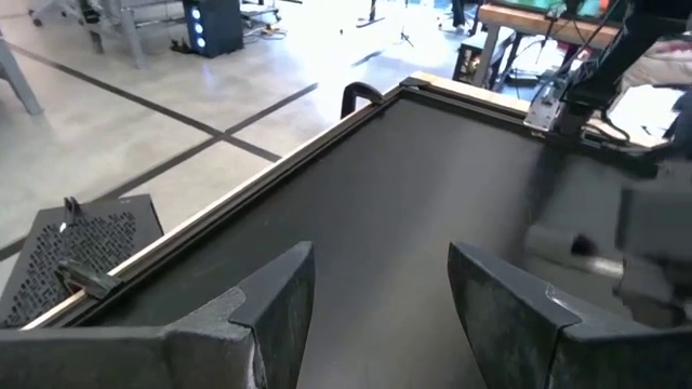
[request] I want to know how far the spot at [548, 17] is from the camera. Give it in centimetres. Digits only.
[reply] 186.0
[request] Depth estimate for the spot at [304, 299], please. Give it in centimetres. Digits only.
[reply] 9.0
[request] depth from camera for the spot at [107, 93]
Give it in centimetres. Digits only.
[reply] 299.8
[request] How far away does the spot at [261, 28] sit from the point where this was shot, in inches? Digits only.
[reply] 182.7
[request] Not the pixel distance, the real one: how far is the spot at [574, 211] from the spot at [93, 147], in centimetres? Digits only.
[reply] 280.6
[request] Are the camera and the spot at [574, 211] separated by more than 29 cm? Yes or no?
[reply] Yes.
